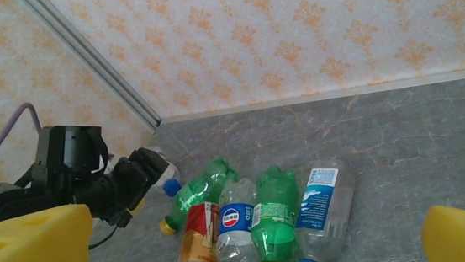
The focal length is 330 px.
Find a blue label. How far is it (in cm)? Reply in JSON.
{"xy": [235, 216], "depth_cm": 46.6}
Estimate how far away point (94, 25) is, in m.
0.77
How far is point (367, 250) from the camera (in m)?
0.40
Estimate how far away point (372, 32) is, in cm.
55.4
